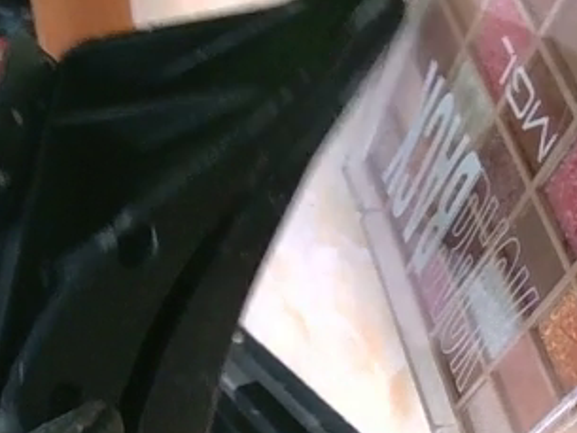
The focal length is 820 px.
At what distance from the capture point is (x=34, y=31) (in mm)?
446

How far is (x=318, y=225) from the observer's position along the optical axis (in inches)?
11.26

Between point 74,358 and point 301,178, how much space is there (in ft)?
0.200

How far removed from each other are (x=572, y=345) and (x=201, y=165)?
0.263 ft

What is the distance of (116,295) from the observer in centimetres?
16.0

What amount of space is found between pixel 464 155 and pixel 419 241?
30 mm

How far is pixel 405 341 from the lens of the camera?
0.210 metres

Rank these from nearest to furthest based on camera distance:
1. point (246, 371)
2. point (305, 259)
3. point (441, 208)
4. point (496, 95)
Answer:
point (496, 95)
point (441, 208)
point (305, 259)
point (246, 371)

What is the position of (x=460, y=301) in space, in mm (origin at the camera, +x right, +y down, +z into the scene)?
(39, 19, 183)

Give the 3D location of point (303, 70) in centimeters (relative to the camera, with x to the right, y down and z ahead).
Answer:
(0.4, -3.0, 17.3)

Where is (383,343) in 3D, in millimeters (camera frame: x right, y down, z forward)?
(30, 40, 257)

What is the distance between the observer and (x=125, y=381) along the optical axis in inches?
6.34

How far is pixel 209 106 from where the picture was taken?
0.590 feet

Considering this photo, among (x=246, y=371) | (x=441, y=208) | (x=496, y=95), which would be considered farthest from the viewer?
(x=246, y=371)

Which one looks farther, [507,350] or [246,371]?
[246,371]

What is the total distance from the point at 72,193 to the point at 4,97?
0.026 metres

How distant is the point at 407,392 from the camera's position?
0.246 metres

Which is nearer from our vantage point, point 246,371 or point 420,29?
point 420,29

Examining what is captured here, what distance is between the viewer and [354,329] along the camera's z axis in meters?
0.275

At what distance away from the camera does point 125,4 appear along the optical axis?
17.97 inches

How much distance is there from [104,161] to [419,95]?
7.4 cm

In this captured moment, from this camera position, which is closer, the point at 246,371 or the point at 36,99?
the point at 36,99

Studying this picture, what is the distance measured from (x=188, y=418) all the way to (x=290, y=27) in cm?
8.7
